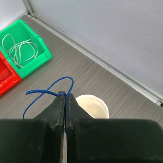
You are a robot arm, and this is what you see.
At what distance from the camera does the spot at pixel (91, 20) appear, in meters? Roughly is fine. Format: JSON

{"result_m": 0.41}

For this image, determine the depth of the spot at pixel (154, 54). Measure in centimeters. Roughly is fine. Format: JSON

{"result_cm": 35}

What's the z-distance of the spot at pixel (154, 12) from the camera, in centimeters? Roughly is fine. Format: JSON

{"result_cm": 28}

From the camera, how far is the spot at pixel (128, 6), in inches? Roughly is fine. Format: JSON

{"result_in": 12}

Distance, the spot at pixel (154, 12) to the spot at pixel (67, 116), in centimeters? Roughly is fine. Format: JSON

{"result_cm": 28}

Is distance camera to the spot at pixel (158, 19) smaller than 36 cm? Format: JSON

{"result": true}

